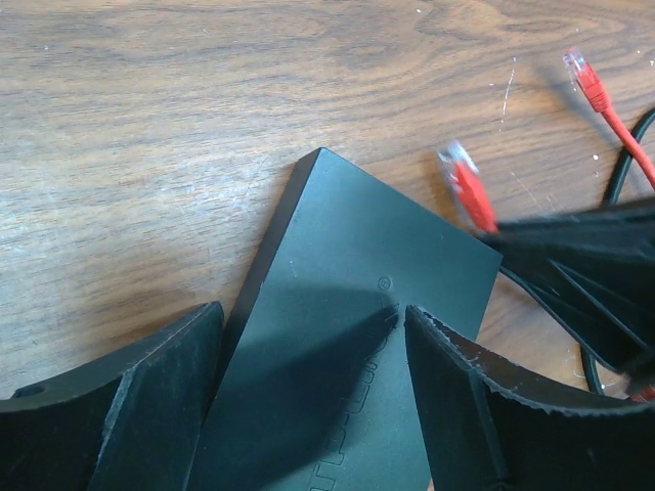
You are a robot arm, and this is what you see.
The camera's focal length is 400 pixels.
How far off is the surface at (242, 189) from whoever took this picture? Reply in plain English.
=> Close to 6.2 inches.
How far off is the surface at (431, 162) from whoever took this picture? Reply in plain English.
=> Close to 7.7 inches.
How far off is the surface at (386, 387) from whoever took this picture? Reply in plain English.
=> Close to 6.1 inches.
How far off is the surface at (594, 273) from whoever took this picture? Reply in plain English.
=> Close to 6.1 inches.
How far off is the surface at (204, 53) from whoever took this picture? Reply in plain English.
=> Close to 5.9 inches.
